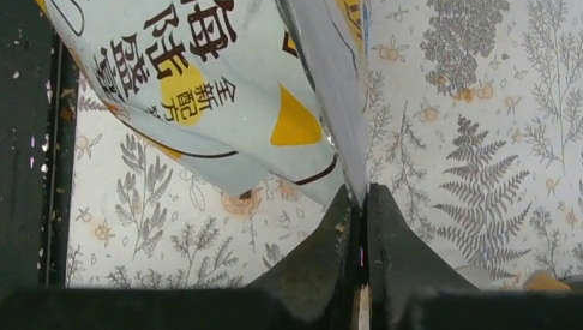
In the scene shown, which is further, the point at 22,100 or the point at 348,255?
the point at 22,100

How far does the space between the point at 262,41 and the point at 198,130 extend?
1.94 inches

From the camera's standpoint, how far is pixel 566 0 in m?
0.450

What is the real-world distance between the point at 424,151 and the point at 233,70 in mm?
291

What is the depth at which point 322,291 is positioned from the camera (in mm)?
77

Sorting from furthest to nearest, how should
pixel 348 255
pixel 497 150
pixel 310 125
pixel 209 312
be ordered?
pixel 497 150 > pixel 310 125 > pixel 348 255 > pixel 209 312

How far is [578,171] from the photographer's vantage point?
465 mm

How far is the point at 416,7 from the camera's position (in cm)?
42.2

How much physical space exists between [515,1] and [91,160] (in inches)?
14.67

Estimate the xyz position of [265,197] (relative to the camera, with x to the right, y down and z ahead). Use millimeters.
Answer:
(-18, 24, 410)

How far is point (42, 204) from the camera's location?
1.250 ft

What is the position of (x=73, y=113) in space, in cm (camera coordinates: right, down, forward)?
(-14.8, -3.6, 38.0)

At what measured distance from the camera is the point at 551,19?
44.7 centimetres

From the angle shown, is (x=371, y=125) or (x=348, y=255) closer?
(x=348, y=255)

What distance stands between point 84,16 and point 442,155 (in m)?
0.306

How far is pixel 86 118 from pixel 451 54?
289 millimetres

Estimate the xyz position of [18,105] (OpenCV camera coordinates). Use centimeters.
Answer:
(-18.0, -4.1, 37.3)

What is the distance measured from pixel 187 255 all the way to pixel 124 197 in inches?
2.42

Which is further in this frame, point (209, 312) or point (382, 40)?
point (382, 40)

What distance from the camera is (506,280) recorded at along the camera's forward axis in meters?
0.457

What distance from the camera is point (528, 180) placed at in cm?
45.5

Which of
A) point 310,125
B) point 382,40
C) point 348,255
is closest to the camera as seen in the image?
point 348,255

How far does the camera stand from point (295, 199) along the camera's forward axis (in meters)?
0.414
